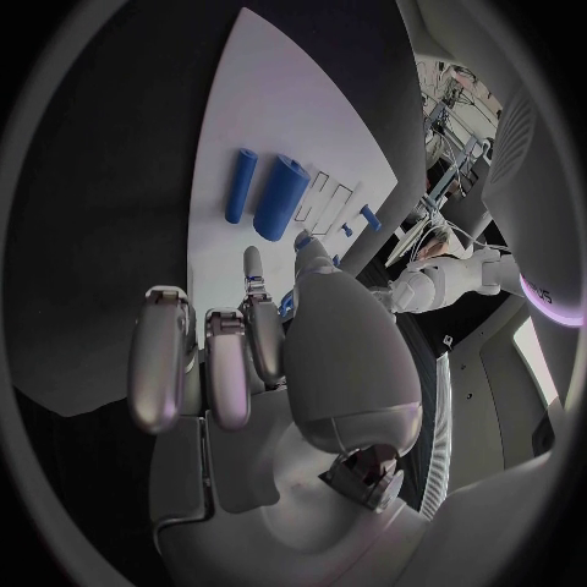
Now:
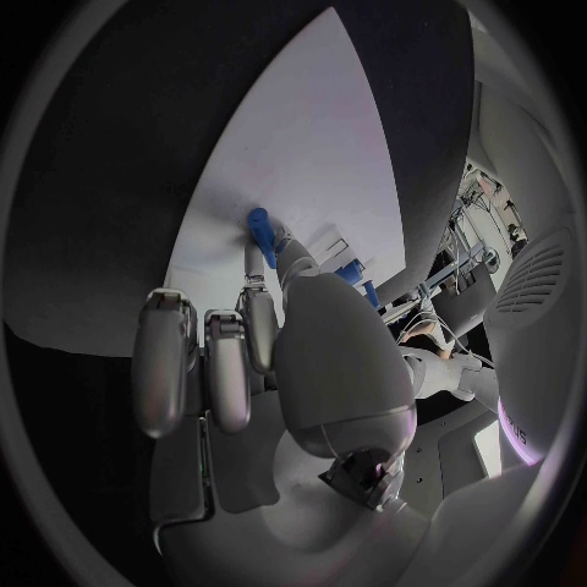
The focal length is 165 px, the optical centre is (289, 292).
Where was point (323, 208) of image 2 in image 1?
[297, 156]
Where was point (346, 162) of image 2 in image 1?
[302, 110]
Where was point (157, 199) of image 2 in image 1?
[164, 211]
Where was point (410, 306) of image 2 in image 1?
[420, 226]
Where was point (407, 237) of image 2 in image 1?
[388, 152]
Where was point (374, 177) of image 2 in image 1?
[332, 111]
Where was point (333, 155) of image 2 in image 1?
[289, 110]
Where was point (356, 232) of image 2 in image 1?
[335, 165]
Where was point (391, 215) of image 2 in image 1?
[363, 137]
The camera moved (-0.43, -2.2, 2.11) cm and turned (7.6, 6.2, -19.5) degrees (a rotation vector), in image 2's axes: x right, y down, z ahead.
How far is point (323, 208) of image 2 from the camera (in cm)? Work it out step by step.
In image 1: (297, 156)
Lens distortion: too large to triangulate
Depth by eye ~ 12.3 cm
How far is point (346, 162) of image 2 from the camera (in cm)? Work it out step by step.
In image 1: (302, 110)
Lens distortion: too large to triangulate
Depth by eye ~ 9.4 cm
